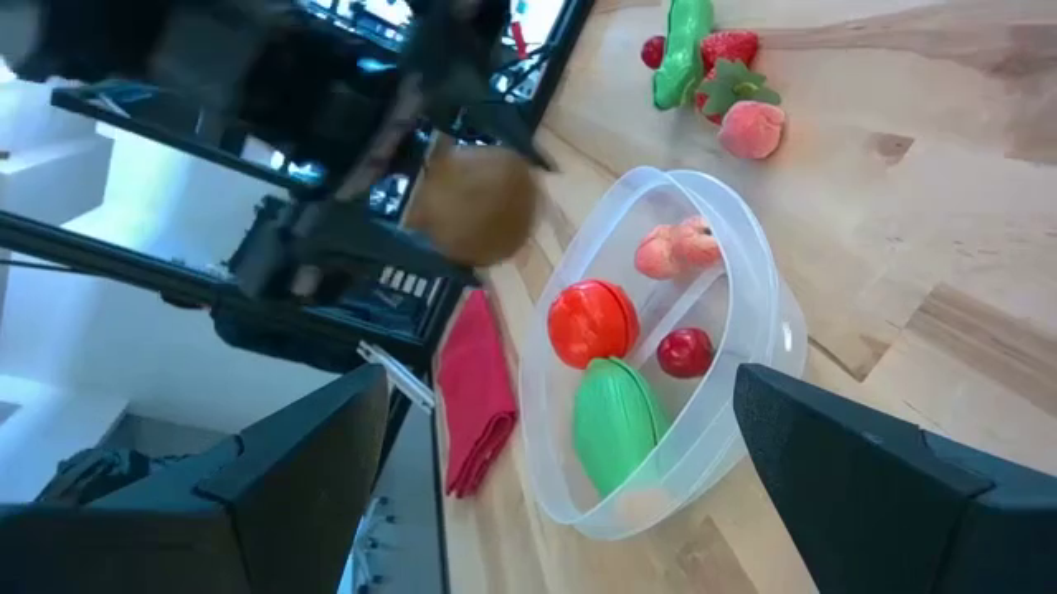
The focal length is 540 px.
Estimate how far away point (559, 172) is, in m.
0.571
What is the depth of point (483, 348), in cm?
56.3
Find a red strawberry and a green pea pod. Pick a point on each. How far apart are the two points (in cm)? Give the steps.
Red strawberry: pixel (729, 43), depth ~ 31.6 cm
Green pea pod: pixel (681, 73), depth ~ 35.1 cm
Gap across the image ~ 1.9 cm
Depth gap = 35.1 - 31.6 = 3.5 cm
Straight-line distance = sqrt(gap across the image**2 + depth gap**2) = sqrt(1.9**2 + 3.5**2) = 4.0 cm
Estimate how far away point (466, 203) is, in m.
0.205
